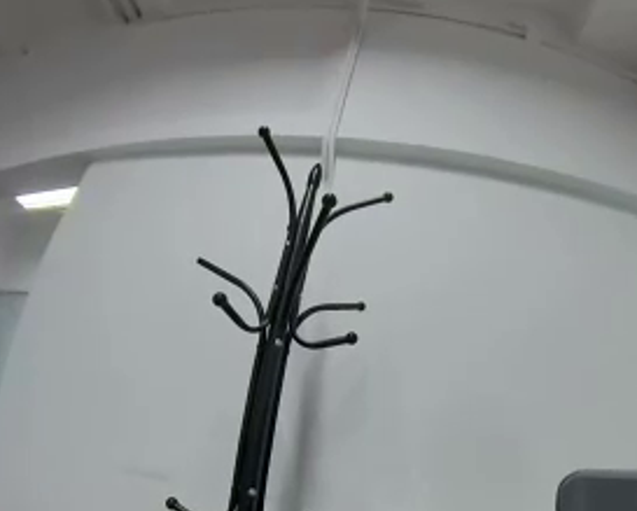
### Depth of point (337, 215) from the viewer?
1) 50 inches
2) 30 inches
2) 30 inches

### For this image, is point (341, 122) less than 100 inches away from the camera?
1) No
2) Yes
2) Yes

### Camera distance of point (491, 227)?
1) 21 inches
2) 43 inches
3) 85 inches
2) 43 inches

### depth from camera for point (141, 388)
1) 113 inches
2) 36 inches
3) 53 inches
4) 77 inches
2) 36 inches

